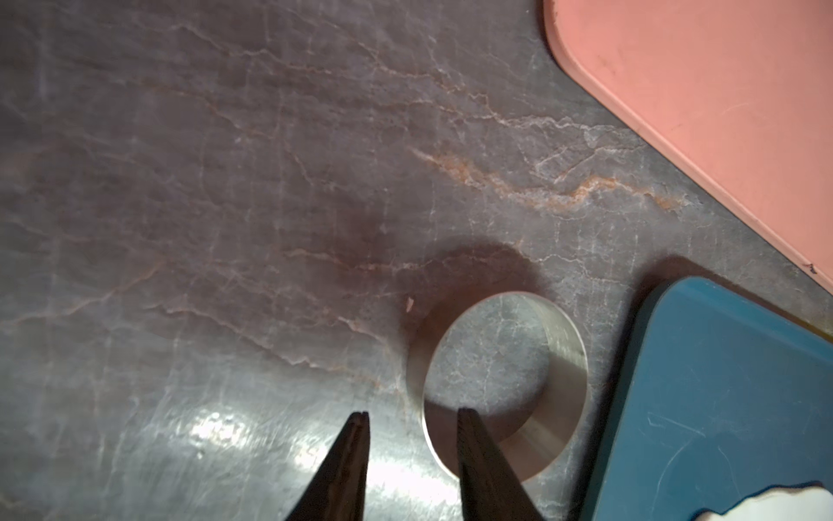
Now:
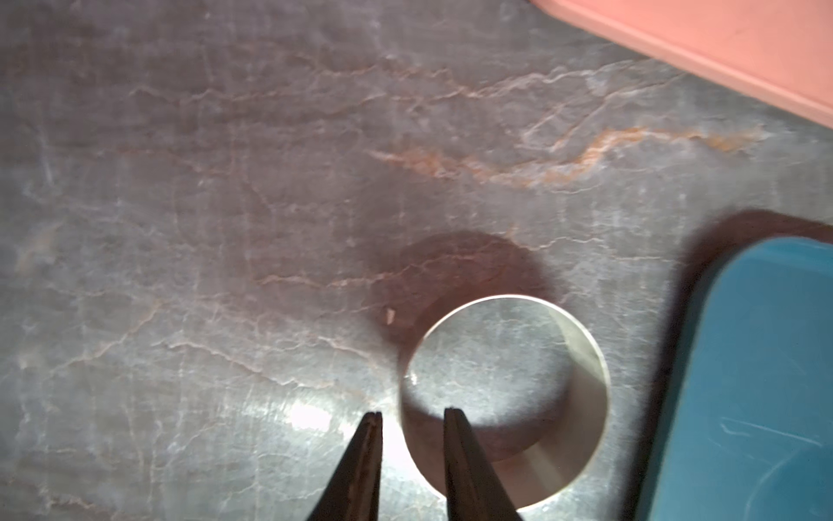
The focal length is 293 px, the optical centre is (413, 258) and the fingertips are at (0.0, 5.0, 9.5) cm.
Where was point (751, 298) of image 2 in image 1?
[673, 321]
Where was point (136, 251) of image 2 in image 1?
[145, 198]
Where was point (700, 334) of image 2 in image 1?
[644, 344]
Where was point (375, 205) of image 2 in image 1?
[410, 198]
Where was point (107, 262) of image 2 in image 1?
[103, 205]
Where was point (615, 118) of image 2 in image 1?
[600, 167]
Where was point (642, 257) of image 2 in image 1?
[607, 280]
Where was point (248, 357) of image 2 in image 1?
[259, 332]
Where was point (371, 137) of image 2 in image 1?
[414, 136]
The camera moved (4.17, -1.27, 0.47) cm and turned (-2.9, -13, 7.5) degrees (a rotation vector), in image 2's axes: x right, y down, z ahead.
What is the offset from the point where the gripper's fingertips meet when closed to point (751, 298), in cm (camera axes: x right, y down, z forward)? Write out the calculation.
Match in image 1: (673, 321)
Lens distortion: small
Corrected for the turn = (673, 321) rotated by (2.9, 13, -7.5) degrees = (829, 272)
Disparity in x = 829 - 751 = 78 px
Pixels from centre = 829 - 413 = 416 px
Depth = (focal length * move right - pixels from centre * move ahead) / disparity = (293 * 4.17 - 416 * 0.47) / 78 = (1221.81 - 195.52) / 78 = 1026.29 / 78 = 13.2 cm
Right of the camera = (x - centre x) * depth / focal length = (751 - 413) * 13.2 / 293 = 15.2 cm
Down from the camera = (y - centre y) * depth / focal length = (298 - 258) * 13.2 / 293 = 1.8 cm
From the fingertips = (right, down, depth) - fingertips = (15.2, 1.8, 13.2) - (0.0, 5.0, 9.5) = (15.2, -3.2, 3.7) cm
Between the fingers? no
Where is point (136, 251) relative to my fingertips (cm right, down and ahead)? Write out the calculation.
Match in image 1: (145, 198)
Lens distortion: small
Corrected for the turn = (145, 198) rotated by (2.9, 13, -7.5) degrees = (241, 219)
Disparity in x = 241 - 136 = 105 px
Pixels from centre = 241 - 413 = -172 px
Depth = (focal length * move right - pixels from centre * move ahead) / disparity = (293 * 4.17 - (-172) * 0.47) / 105 = (1221.81 - (-80.84)) / 105 = 1302.65 / 105 = 12.4 cm
Right of the camera = (x - centre x) * depth / focal length = (136 - 413) * 12.4 / 293 = -11.7 cm
Down from the camera = (y - centre y) * depth / focal length = (251 - 258) * 12.4 / 293 = -0.3 cm
From the fingertips = (right, down, depth) - fingertips = (-11.7, -0.3, 12.4) - (0.0, 5.0, 9.5) = (-11.7, -5.3, 2.9) cm
Between the fingers? no
